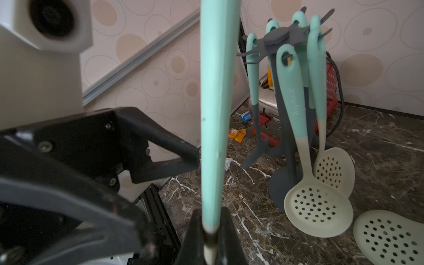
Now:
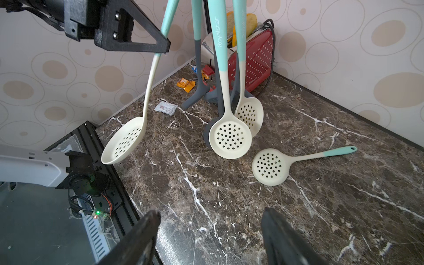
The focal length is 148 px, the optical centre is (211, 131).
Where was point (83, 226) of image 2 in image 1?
out of view
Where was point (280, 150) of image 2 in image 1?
[396, 211]
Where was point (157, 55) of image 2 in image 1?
moved
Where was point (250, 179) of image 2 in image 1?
[359, 262]
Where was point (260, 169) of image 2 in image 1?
[375, 247]
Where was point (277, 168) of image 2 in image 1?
[409, 247]
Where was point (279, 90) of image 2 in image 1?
[356, 122]
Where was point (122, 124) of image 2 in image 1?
[180, 184]
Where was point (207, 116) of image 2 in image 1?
[268, 167]
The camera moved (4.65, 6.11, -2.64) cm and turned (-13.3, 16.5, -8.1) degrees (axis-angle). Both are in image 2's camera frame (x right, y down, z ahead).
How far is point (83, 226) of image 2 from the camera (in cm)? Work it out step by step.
In image 1: out of view, so can't triangulate
Depth ≈ 43.3 cm
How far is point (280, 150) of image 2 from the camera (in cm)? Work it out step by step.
In image 1: (396, 211)
Lens distortion: small, but non-square pixels can throw off triangulation
Depth ≈ 47.8 cm
